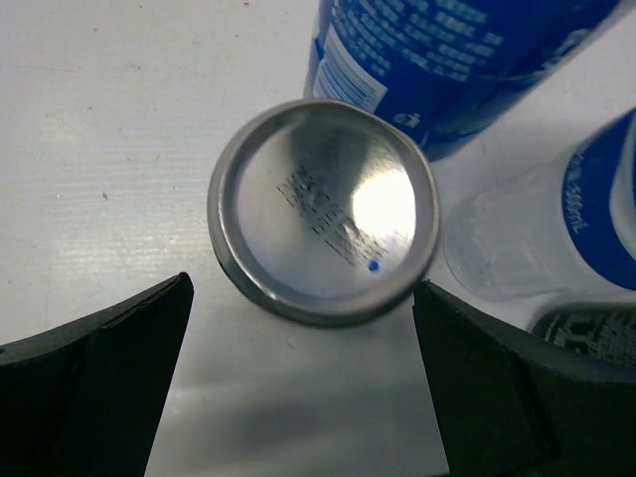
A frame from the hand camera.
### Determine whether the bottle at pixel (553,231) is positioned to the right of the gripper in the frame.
yes

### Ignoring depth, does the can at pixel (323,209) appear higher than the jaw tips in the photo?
yes

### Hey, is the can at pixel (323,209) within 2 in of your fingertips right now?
no

